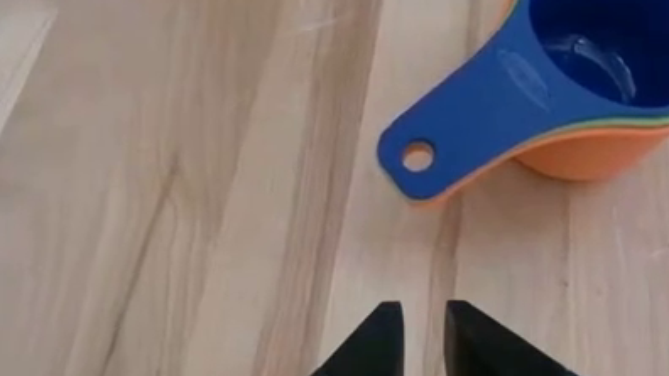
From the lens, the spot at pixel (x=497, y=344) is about 0.081 m away.
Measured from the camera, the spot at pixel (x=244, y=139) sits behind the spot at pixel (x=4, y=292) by 0.032 m.
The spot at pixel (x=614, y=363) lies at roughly 0.198 m from the camera.
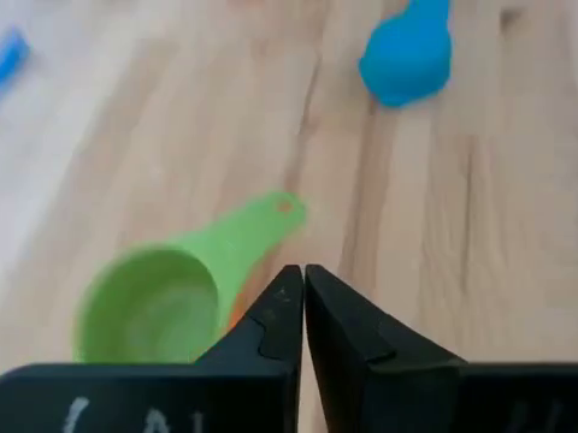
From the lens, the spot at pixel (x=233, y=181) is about 0.286 m away.
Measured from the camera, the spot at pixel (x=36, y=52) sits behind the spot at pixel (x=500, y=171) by 0.150 m.
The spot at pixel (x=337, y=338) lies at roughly 0.071 m from the camera.
